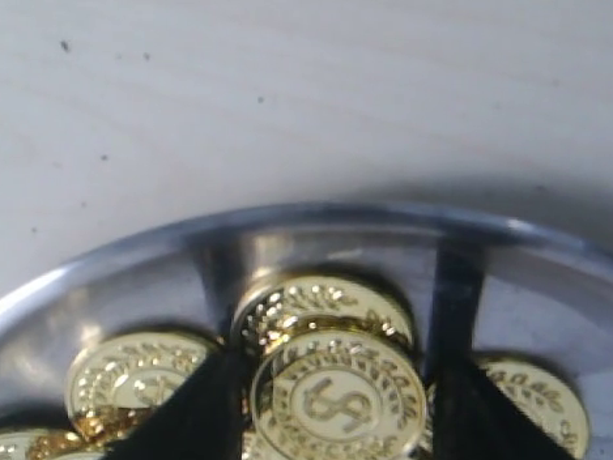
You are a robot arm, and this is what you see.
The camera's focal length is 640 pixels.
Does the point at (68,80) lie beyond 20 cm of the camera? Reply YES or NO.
NO.
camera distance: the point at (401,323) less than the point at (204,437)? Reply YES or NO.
NO.
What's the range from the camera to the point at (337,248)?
11.4 cm.
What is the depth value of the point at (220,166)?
11.7 cm.
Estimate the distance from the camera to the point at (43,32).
11.0 cm.
